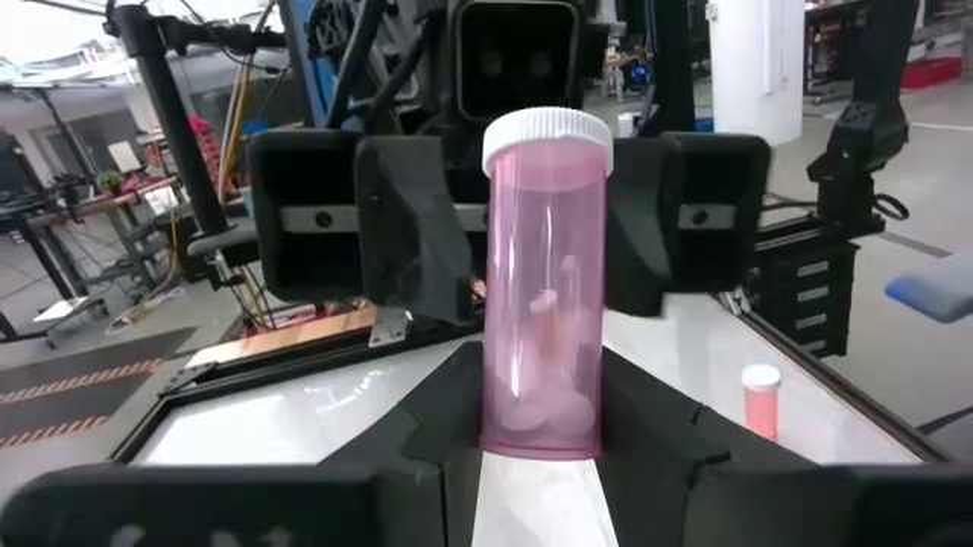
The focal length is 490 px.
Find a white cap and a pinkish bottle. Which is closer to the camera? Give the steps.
White cap: at (762, 374), depth ~ 37.9 cm
Pinkish bottle: at (545, 143), depth ~ 9.3 cm
Comparison: 9.3 < 37.9
Closer to the camera: pinkish bottle
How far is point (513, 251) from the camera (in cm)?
9.1
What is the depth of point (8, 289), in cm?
375.5
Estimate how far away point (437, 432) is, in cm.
6.6
